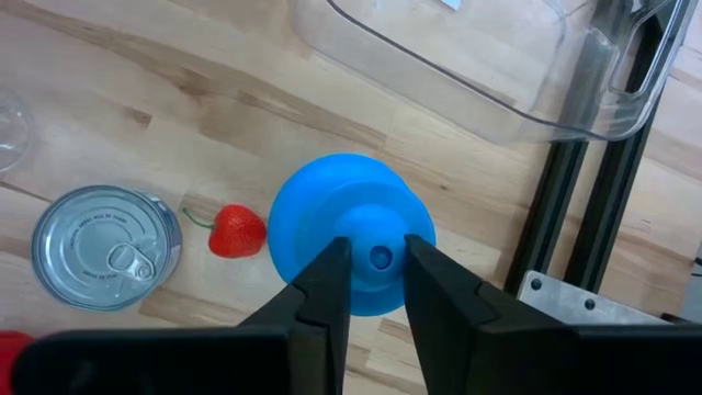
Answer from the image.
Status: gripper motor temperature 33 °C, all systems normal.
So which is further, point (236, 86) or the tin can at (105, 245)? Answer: point (236, 86)
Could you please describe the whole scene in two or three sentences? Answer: A black gripper is positioned over a blue round object on a light wooden surface. To its left are a red strawberry with a green stem and a silver can, with part of a red object at the lower left edge. A clear plastic container sits at the top right, near black rails and a metal plate.
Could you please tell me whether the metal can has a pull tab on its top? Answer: Yes, the can has a pull tab on its top.
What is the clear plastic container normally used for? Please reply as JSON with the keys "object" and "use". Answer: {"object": "clear plastic container", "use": "holding or storing items"}
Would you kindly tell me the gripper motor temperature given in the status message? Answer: 33 °C
